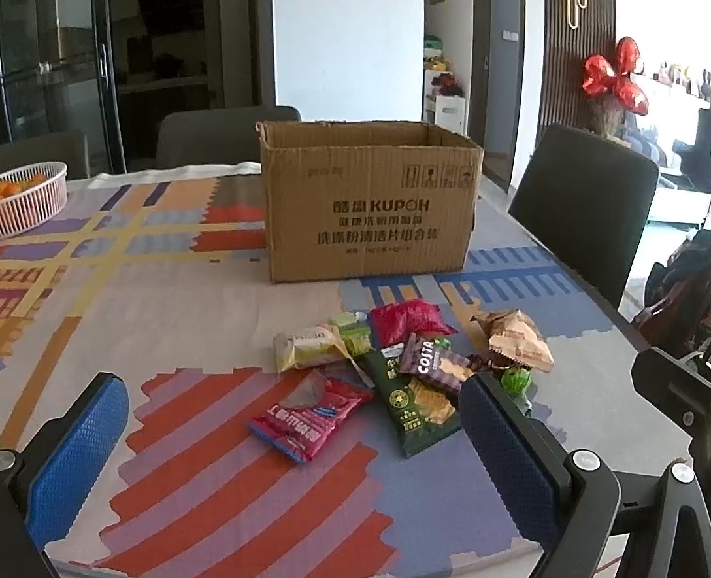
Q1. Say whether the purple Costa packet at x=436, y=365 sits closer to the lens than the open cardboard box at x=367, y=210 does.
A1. yes

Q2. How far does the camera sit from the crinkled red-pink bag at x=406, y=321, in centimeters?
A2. 35.7 centimeters

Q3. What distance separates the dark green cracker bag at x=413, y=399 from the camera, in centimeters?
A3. 28.5 centimeters

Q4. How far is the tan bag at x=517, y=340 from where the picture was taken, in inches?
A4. 12.6 inches

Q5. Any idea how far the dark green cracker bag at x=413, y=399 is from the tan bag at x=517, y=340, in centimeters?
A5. 10.7 centimeters

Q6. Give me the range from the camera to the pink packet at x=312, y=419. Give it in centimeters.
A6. 26.9 centimeters

